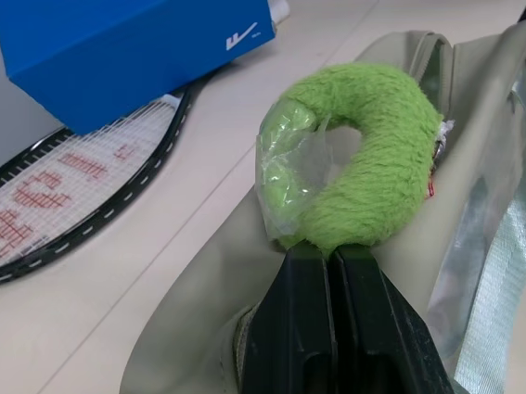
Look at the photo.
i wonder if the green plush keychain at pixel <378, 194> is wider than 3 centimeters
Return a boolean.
true
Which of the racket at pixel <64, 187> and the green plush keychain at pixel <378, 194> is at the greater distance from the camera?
My answer is the racket.
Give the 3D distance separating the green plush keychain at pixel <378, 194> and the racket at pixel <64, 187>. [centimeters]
Close to 46.7 centimeters.
